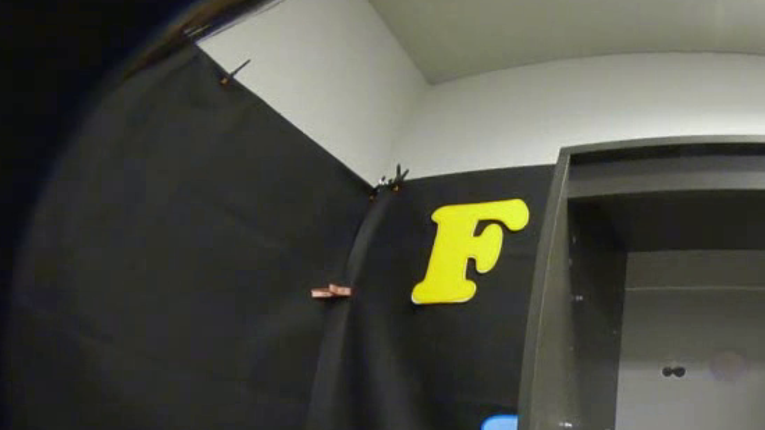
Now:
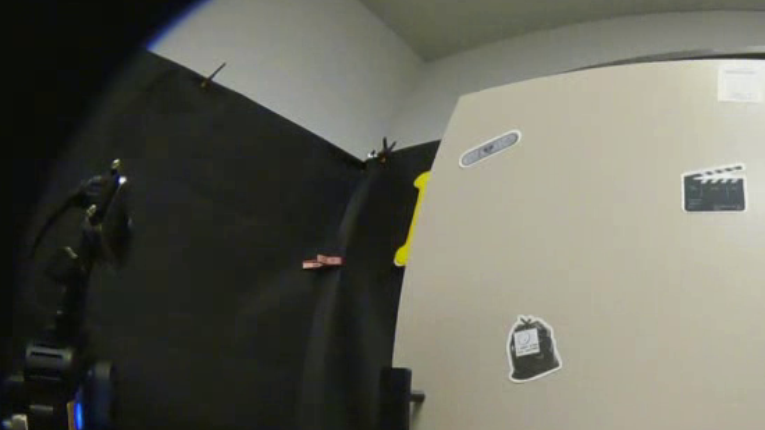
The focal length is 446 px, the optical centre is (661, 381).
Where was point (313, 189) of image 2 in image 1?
[325, 212]
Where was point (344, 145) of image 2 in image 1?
[355, 167]
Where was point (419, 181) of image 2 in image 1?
[438, 215]
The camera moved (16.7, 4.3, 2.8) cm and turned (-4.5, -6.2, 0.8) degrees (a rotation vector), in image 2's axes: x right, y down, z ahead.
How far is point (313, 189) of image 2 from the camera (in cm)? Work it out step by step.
Match in image 1: (325, 212)
Lens distortion: too large to triangulate
Estimated depth ≈ 81.1 cm
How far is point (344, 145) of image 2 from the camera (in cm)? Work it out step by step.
Match in image 1: (355, 167)
Lens distortion: too large to triangulate
Estimated depth ≈ 90.4 cm
